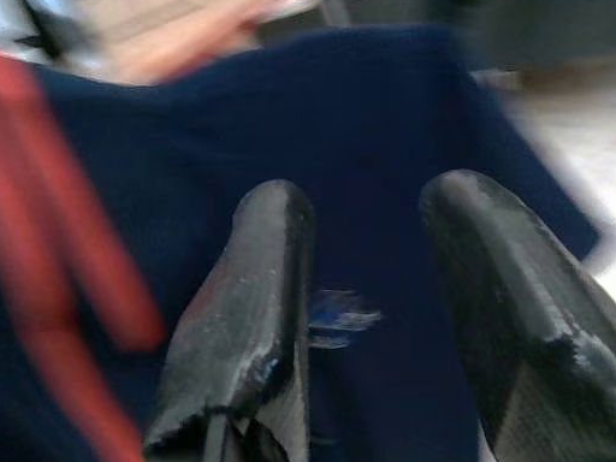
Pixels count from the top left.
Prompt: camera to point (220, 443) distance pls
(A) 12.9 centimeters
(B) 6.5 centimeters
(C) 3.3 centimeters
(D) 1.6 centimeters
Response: B

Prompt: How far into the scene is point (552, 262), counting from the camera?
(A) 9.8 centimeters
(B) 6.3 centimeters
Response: B

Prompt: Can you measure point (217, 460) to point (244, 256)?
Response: 2.7 centimeters

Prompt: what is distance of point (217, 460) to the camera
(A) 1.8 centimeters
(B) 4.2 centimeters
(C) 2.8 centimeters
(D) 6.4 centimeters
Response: D

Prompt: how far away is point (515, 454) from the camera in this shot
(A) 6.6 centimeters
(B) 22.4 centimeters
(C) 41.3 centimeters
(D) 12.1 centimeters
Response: A

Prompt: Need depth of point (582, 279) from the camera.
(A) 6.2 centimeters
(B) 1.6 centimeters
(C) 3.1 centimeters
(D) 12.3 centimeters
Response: A

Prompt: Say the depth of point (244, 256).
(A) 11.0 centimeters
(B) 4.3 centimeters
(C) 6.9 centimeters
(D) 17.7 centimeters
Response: C

